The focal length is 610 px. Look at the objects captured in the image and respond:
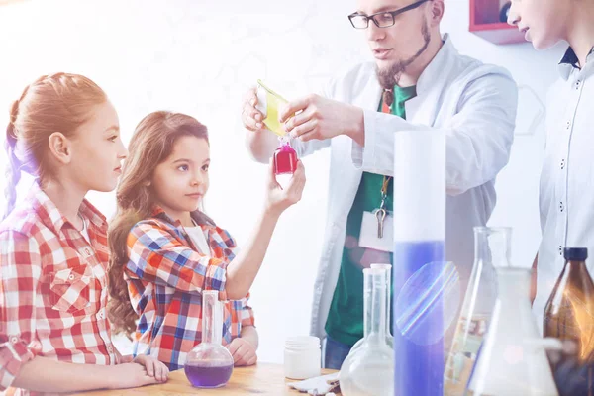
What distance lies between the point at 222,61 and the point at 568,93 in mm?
1226

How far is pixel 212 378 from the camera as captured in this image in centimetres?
97

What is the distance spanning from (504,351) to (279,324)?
1.47 meters

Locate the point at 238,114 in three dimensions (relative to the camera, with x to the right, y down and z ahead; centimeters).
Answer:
(-20, -29, 212)

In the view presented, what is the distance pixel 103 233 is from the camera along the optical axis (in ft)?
4.47

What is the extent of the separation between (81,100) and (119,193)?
349mm

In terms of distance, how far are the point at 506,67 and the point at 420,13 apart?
13.0 inches

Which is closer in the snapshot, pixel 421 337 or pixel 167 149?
pixel 421 337

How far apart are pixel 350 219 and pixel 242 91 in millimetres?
755

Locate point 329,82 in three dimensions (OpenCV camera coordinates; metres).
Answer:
(0.09, -0.33, 1.74)

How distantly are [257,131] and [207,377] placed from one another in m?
0.70

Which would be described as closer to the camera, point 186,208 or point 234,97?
point 186,208

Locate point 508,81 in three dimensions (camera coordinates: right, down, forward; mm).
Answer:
(498, -274, 1442)

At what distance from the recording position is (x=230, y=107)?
7.00 feet

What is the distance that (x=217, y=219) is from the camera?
2125mm

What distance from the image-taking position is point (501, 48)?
5.66 feet

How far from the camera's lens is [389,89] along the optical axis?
1.59 meters

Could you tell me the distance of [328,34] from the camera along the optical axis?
1949 mm

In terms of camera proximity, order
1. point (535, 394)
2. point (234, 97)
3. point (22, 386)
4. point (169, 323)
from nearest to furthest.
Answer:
1. point (535, 394)
2. point (22, 386)
3. point (169, 323)
4. point (234, 97)

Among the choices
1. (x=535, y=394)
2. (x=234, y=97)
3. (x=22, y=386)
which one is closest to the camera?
(x=535, y=394)

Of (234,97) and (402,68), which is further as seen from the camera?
(234,97)

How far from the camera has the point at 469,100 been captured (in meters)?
1.41

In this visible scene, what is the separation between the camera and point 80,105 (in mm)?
1353
